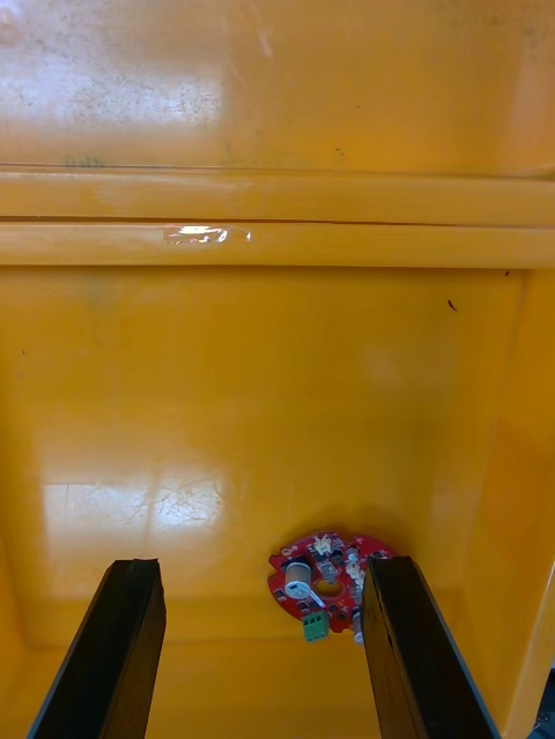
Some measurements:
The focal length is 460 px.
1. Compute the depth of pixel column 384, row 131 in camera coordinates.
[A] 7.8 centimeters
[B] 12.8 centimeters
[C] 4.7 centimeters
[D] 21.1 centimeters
D
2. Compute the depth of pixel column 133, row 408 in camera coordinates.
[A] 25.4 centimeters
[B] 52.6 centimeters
A
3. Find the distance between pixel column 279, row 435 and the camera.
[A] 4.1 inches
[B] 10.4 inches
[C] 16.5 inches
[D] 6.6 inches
B
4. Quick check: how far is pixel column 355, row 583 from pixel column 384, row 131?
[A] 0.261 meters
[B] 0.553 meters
A
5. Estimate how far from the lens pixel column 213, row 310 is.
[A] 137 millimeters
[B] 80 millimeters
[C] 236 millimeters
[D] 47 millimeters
C
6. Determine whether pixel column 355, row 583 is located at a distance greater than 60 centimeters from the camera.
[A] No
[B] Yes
A
